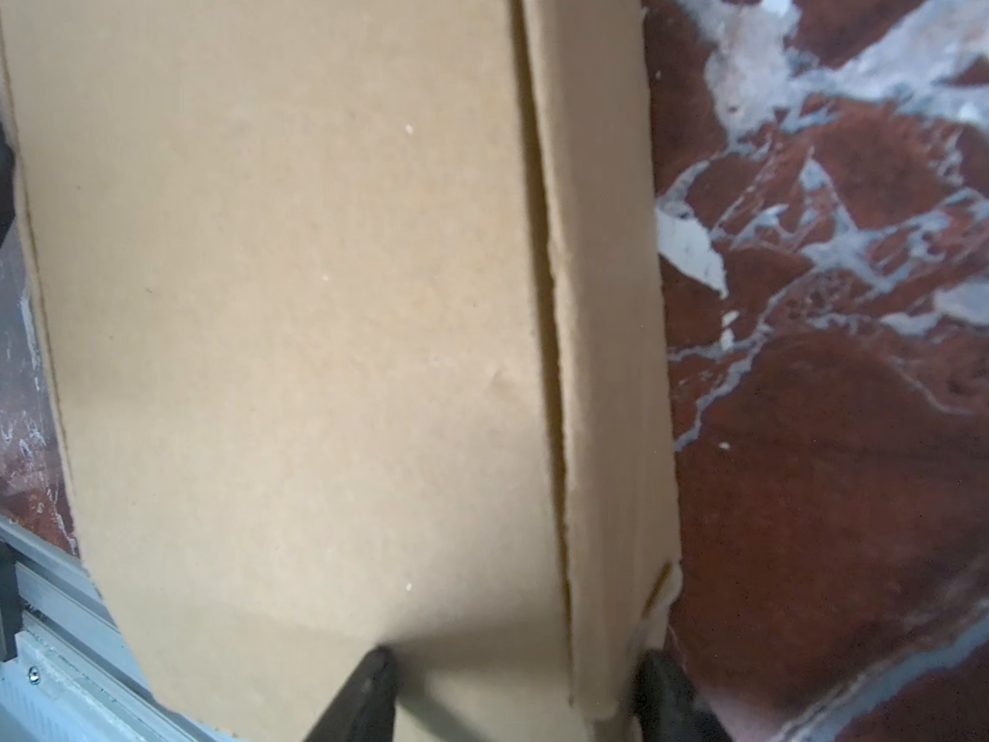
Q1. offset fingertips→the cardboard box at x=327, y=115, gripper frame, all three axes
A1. 0.030m to the left, 0.086m up and 0.027m forward to reach the cardboard box.

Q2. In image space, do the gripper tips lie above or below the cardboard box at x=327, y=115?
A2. In the frame, the gripper tips are below the cardboard box at x=327, y=115.

